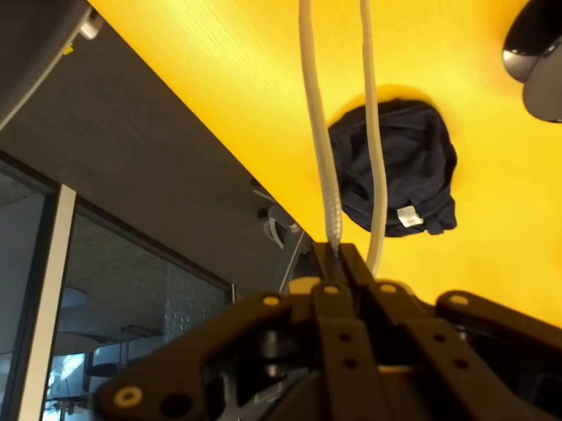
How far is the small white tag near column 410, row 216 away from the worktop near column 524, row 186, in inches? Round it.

approx 12 inches

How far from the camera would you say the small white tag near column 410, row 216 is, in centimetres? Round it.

The depth is 68 centimetres.

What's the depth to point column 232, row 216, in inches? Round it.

Approximately 111 inches.

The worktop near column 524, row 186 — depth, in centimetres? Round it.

The worktop near column 524, row 186 sits about 84 centimetres away.

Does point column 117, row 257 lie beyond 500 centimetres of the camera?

Nope.

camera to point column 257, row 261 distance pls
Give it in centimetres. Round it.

About 352 centimetres from the camera.

